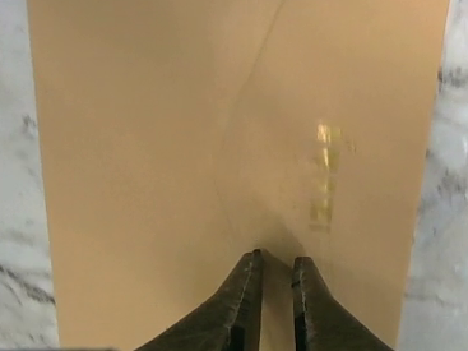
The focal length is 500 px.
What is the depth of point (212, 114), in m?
0.138
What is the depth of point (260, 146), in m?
0.140
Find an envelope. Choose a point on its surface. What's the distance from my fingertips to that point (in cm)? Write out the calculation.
Where the fingertips would meet: pixel (282, 269), depth ≈ 14.9 cm
Envelope: pixel (237, 46), depth ≈ 13.2 cm
Ahead = object depth - fingertip depth = 13.2 - 14.9 = -1.7 cm
Right of the fingertips ≈ -1.1 cm
Down from the fingertips ≈ -6.1 cm
Total distance = sqrt(ahead^2 + right^2 + down^2) = sqrt((-1.7)^2 + (-1.1)^2 + (-6.1)^2) = 6.4 cm
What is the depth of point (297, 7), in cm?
12.8
